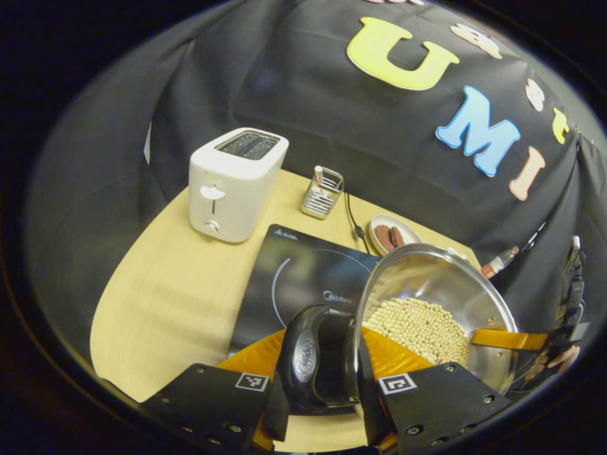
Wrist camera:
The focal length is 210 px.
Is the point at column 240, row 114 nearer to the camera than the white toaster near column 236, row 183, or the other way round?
the white toaster near column 236, row 183

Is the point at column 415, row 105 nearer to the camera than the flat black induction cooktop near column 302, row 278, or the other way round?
the flat black induction cooktop near column 302, row 278

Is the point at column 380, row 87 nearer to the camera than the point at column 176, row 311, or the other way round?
the point at column 176, row 311

